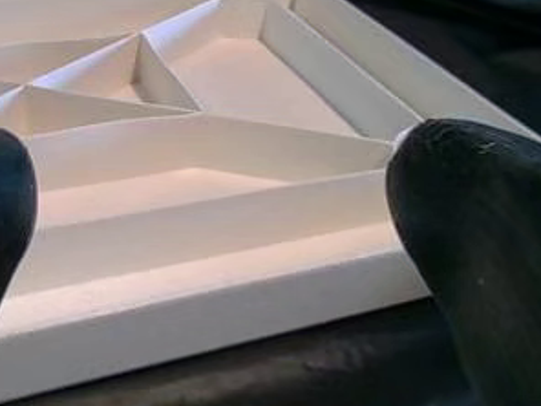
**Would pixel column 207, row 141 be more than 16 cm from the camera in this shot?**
yes

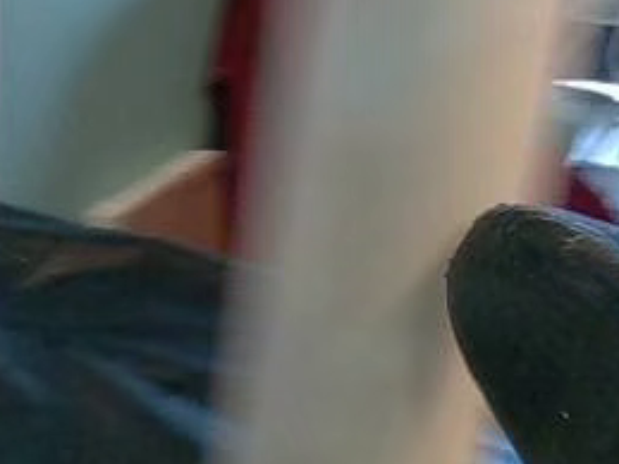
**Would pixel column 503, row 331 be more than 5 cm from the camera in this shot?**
yes

